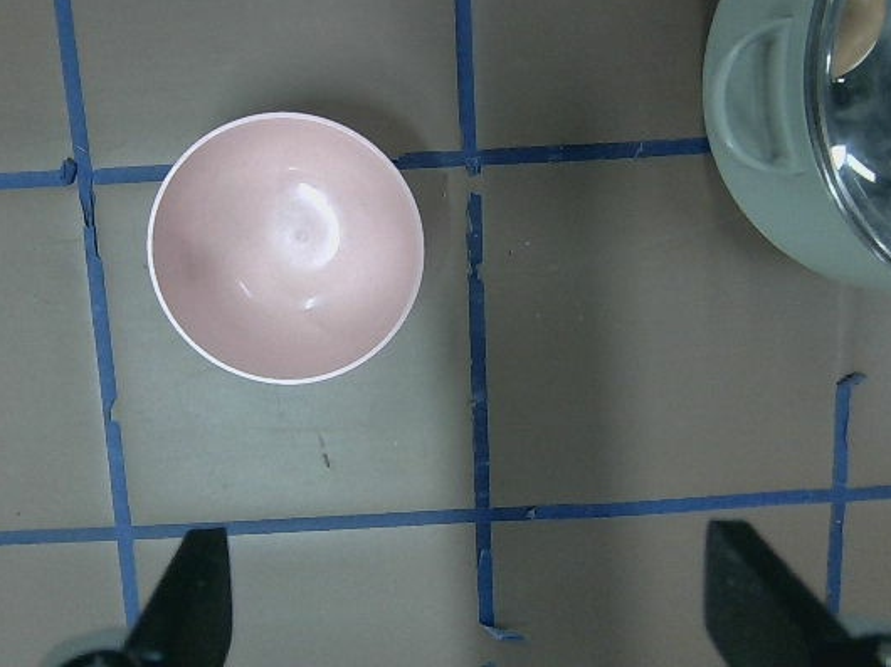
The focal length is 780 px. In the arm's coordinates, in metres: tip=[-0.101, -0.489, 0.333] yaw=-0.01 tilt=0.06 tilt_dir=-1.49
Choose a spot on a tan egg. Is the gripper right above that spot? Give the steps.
Tan egg: pixel (864, 2)
Going straight down, the gripper lands at: (421, 290)
Error right in the image ≈ 0.227 m
Error up in the image ≈ 0.150 m
Image right, in the arm's axes = (cos(yaw), sin(yaw)) = (cos(-0.01), sin(-0.01)) = (1.000, -0.010)
Image up, in the arm's axes = (-sin(yaw), cos(yaw)) = (0.010, 1.000)
Move = error right × image right + error up × image up = 0.227 × (1.000, -0.010) + 0.150 × (0.010, 1.000) = (0.229, 0.148) m
Target = tip + move = (-0.101, -0.489) + (0.229, 0.148) = (0.128, -0.341) m
Distance to move = √(0.229² + 0.148²) = 0.273 m
Lined up (within 0.02 m)? 0.273 ≥ 0.02, so no
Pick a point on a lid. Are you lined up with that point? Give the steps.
Lid: pixel (869, 83)
Going straight down, the gripper lands at: (421, 290)
Error right in the image ≈ 0.256 m
Error up in the image ≈ 0.113 m
Image right, in the arm's axes = (cos(yaw), sin(yaw)) = (cos(-0.01), sin(-0.01)) = (1.000, -0.010)
Image up, in the arm's axes = (-sin(yaw), cos(yaw)) = (0.010, 1.000)
Move = error right × image right + error up × image up = 0.256 × (1.000, -0.010) + 0.113 × (0.010, 1.000) = (0.257, 0.110) m
Target = tip + move = (-0.101, -0.489) + (0.257, 0.110) = (0.156, -0.379) m
Distance to move = √(0.257² + 0.110²) = 0.280 m
Lined up (within 0.02 m)? 0.280 ≥ 0.02, so no
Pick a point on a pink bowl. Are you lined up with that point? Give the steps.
Pink bowl: pixel (286, 231)
Going straight down, the gripper lands at: (421, 290)
Error right in the image ≈ -0.081 m
Error up in the image ≈ 0.028 m
Image right, in the arm's axes = (cos(yaw), sin(yaw)) = (cos(-0.01), sin(-0.01)) = (1.000, -0.010)
Image up, in the arm's axes = (-sin(yaw), cos(yaw)) = (0.010, 1.000)
Move = error right × image right + error up × image up = -0.081 × (1.000, -0.010) + 0.028 × (0.010, 1.000) = (-0.081, 0.029) m
Target = tip + move = (-0.101, -0.489) + (-0.081, 0.029) = (-0.182, -0.460) m
Distance to move = √((-0.081)² + 0.029²) = 0.086 m
Lined up (within 0.02 m)? 0.086 ≥ 0.02, so no
